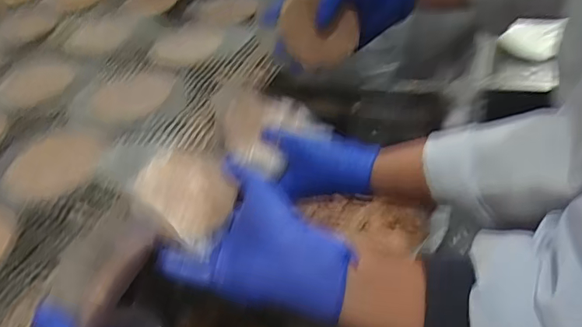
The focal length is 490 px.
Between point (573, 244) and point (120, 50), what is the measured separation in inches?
20.61

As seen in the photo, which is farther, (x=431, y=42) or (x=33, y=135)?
(x=431, y=42)

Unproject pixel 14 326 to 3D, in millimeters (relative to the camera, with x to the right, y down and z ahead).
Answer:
(-186, 110, 332)

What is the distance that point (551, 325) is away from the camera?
0.29 meters

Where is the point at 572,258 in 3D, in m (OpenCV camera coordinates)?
(0.167, 0.056, 0.293)

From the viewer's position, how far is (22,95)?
1.791 feet

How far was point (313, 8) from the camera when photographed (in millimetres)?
523

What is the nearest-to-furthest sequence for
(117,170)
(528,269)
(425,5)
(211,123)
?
1. (528,269)
2. (117,170)
3. (211,123)
4. (425,5)

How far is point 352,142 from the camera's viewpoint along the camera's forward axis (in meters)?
0.49

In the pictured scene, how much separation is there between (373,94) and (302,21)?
0.916 ft

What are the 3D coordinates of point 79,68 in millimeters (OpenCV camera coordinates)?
(-251, -112, 587)

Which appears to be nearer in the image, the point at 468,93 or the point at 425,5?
the point at 425,5

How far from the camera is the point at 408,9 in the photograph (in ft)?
2.19

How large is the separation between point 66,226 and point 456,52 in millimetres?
861

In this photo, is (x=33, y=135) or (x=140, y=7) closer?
(x=33, y=135)

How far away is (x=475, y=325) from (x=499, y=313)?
1.6 centimetres

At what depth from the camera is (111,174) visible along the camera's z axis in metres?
0.42

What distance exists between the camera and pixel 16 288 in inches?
14.02

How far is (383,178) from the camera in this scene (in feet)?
1.53

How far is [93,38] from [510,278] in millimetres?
570

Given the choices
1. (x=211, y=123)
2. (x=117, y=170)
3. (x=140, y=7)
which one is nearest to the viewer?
(x=117, y=170)

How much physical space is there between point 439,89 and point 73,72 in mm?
522

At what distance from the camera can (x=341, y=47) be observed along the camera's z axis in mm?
578
